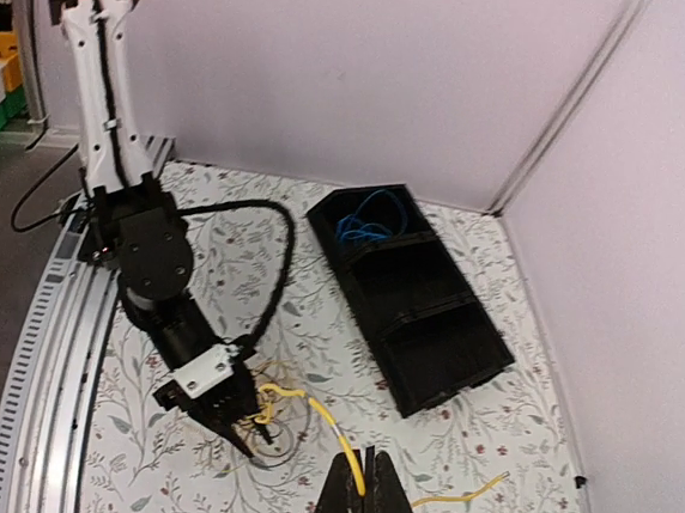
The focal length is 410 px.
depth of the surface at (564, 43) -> About 598 millimeters
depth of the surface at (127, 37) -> About 570 millimeters
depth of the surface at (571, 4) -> About 535 millimeters
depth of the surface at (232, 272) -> About 601 millimeters
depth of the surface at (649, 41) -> About 492 millimeters
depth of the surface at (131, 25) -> About 555 millimeters
